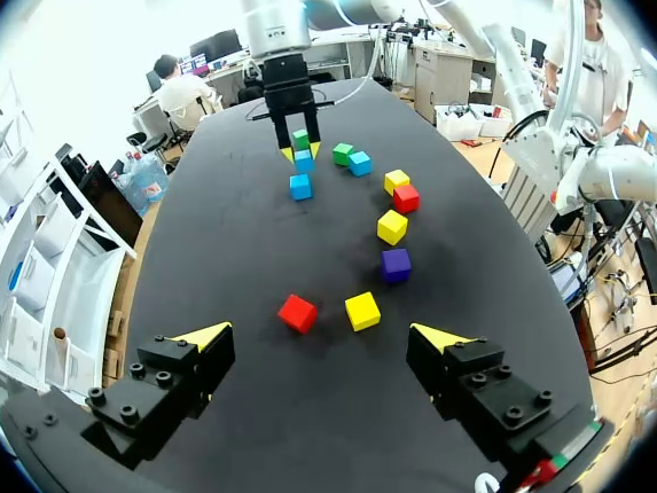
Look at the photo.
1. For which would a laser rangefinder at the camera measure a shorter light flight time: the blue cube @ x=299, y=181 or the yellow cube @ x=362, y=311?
the yellow cube
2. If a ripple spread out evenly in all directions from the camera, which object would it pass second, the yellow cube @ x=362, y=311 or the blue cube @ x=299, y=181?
the blue cube
